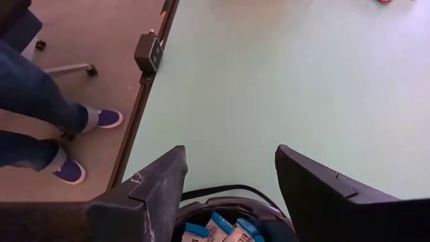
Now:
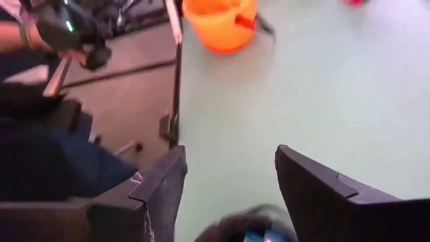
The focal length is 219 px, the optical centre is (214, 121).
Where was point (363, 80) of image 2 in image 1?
[392, 79]
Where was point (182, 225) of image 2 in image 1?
hidden
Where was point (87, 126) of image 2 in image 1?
[27, 18]
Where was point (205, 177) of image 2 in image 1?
[180, 129]
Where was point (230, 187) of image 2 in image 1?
[209, 150]
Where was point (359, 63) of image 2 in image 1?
[393, 59]
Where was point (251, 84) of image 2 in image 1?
[269, 36]
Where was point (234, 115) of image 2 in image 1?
[238, 66]
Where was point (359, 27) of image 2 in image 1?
[405, 19]
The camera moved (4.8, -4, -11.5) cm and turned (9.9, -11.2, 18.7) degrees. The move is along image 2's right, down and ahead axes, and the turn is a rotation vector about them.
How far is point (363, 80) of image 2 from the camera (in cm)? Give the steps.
Match in image 1: (392, 79)
Lens distortion: small
With the camera's turn undone = (392, 79) rotated by (-9.9, 11.2, -18.7) degrees = (444, 42)
Disparity in x = 444 − 363 = 81 px
Pixels from centre = 444 − 214 = 230 px
Depth = (focal length × move right − pixels from centre × move ahead) / disparity = (219 × 4.8 − 230 × (-11.5)) / 81 = (1051.2 − (-2645)) / 81 = 3696.2 / 81 = 45.6 cm
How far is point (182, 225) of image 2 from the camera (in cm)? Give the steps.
Match in image 1: hidden, so can't triangulate
Estimated depth ≈ 42.7 cm
